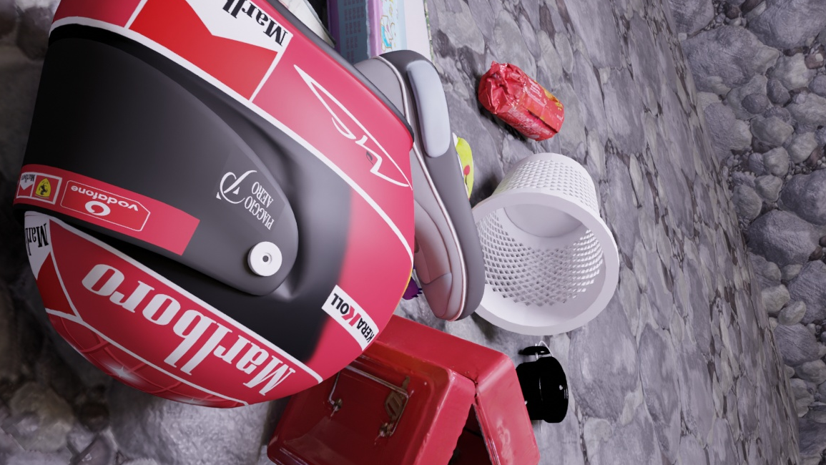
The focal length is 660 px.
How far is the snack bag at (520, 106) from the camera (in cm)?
100.0
